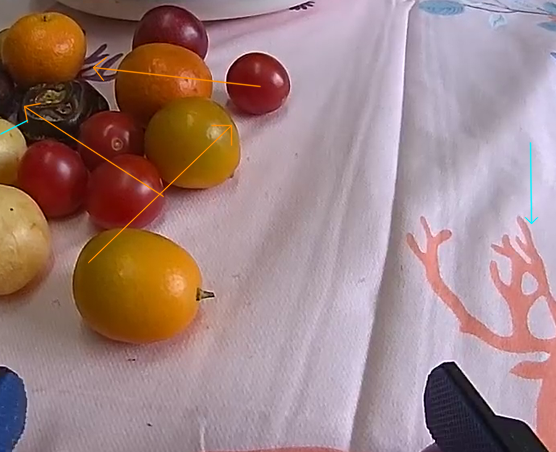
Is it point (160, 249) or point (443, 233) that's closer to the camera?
point (160, 249)

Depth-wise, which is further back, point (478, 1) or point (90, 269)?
point (478, 1)

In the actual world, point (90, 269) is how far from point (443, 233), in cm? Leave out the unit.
13.4

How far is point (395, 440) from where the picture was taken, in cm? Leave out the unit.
13.9

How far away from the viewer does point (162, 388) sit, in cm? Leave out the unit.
14.4

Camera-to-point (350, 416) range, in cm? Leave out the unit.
14.3

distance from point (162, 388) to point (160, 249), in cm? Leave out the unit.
4.3

